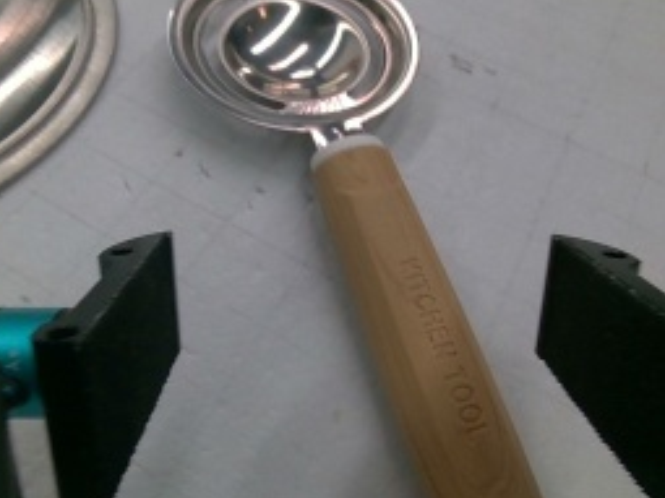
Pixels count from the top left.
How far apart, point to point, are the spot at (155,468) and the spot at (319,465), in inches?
1.3
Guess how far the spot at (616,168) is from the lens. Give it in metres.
0.171
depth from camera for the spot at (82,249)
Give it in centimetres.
13.8
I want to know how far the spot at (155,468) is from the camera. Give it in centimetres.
11.5
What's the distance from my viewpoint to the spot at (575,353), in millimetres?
92
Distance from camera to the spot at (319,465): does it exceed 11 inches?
no
